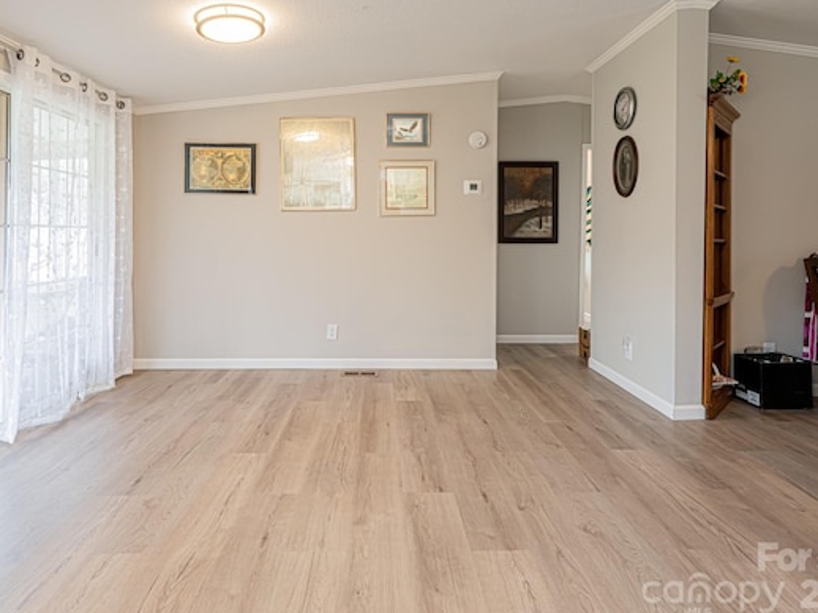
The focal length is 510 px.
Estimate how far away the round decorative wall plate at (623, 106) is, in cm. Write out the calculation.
Edges: (627, 86), (622, 131)
Actual span ≈ 35.0 cm
Apparent span = sqrt((627 - 622)^2 + (131 - 86)^2) = 45 px
Depth = focal length * actual span / apparent span = 510 * 35.0 / 45 = 396.7 cm
